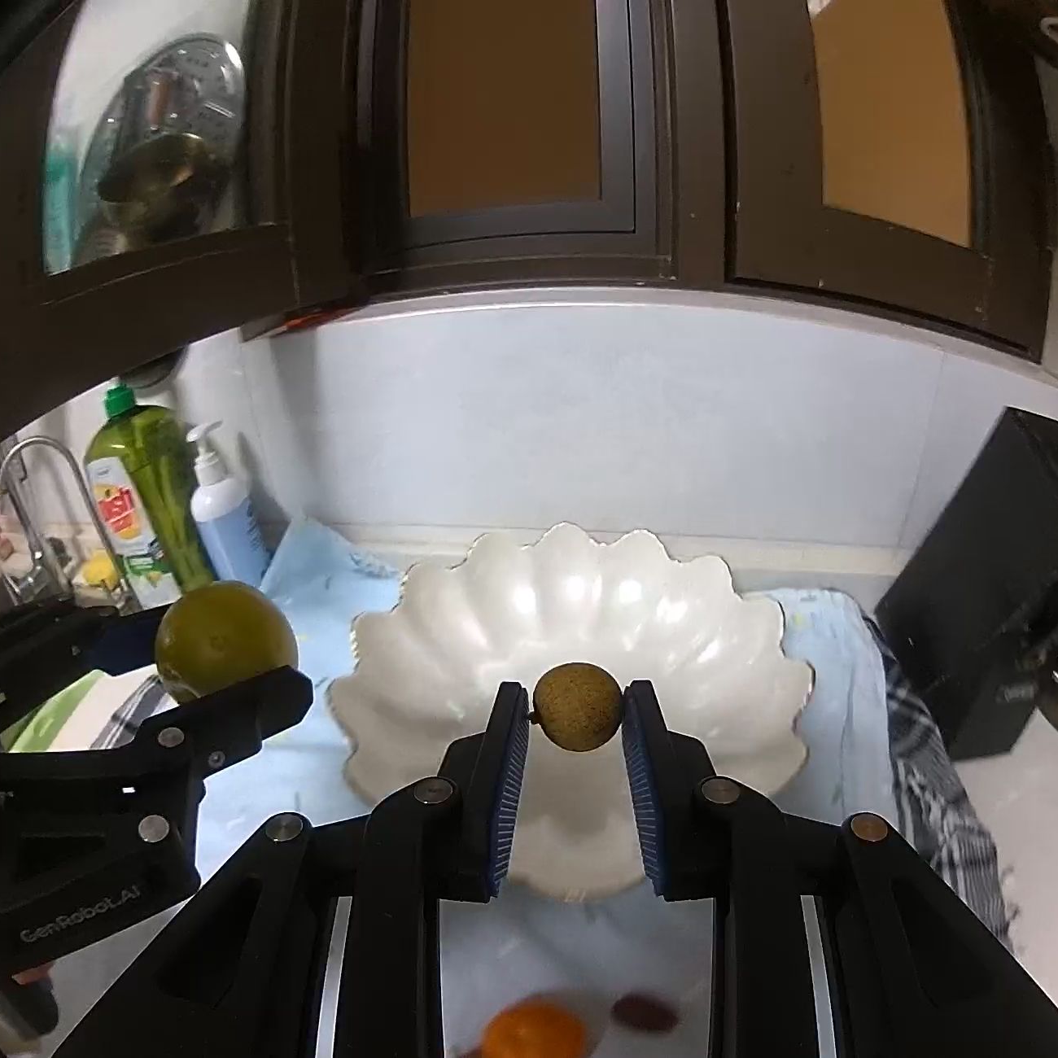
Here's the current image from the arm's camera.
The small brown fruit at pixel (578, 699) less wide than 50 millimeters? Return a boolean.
True
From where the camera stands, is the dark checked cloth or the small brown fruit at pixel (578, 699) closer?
The small brown fruit
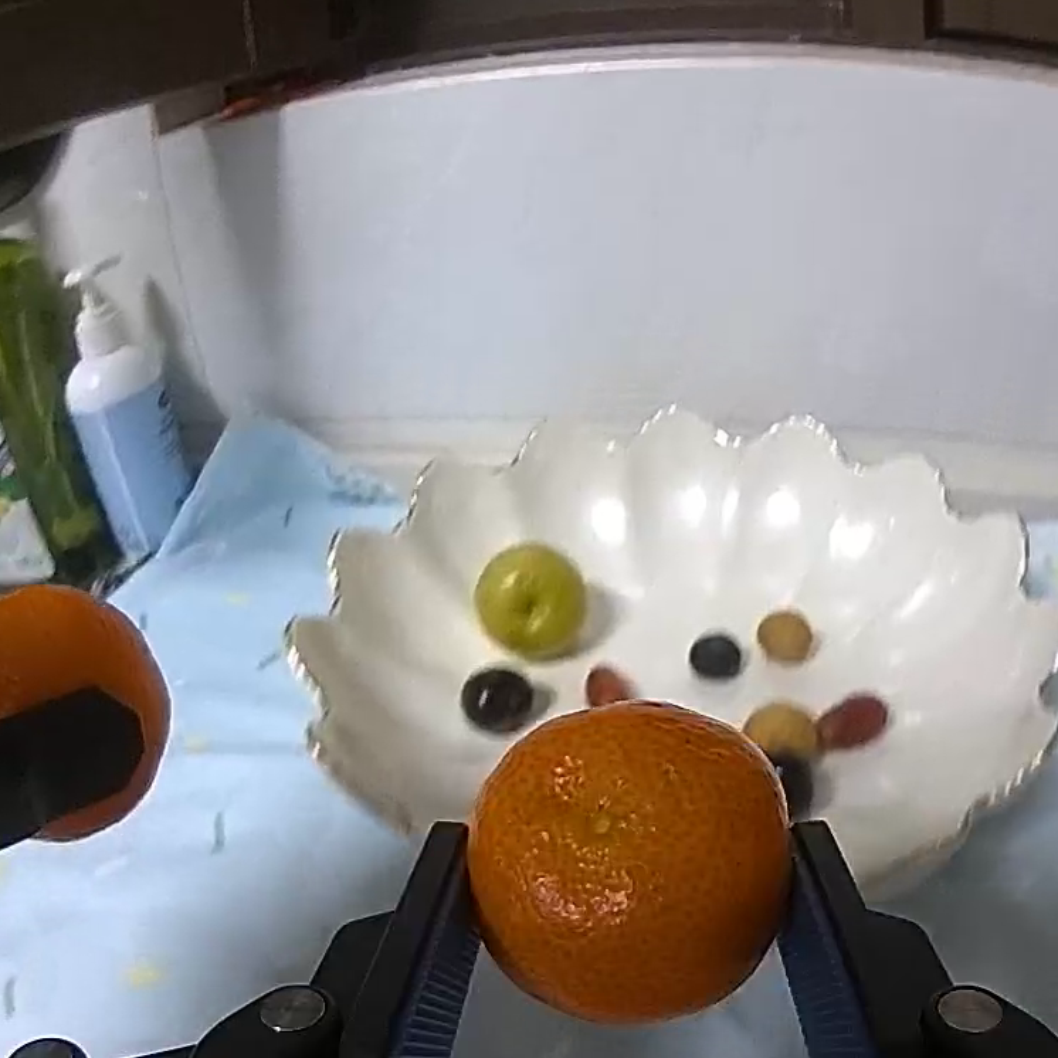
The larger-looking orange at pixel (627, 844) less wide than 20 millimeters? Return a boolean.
False
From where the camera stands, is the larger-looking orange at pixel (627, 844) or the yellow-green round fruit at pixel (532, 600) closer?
The larger-looking orange
